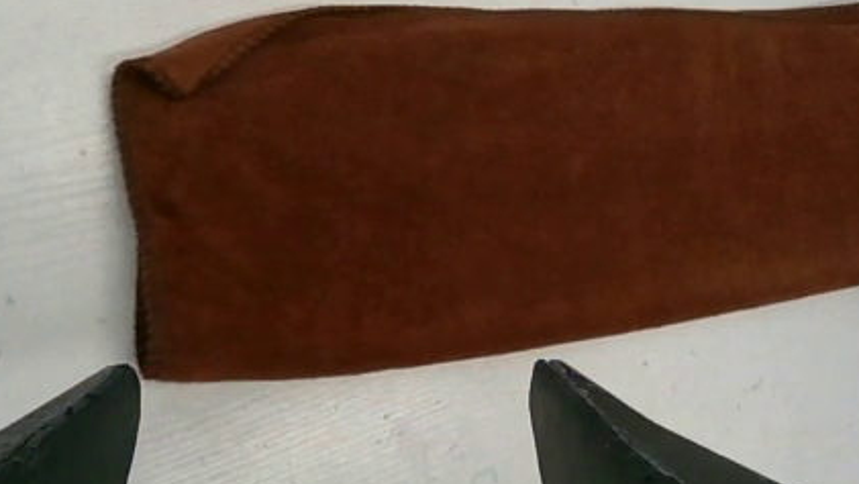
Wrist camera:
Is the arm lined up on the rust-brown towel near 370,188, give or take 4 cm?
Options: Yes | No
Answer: No
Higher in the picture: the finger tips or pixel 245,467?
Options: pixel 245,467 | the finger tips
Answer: the finger tips
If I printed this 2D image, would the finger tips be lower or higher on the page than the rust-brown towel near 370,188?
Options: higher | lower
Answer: lower
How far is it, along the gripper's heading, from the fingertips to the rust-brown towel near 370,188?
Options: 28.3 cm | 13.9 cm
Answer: 13.9 cm
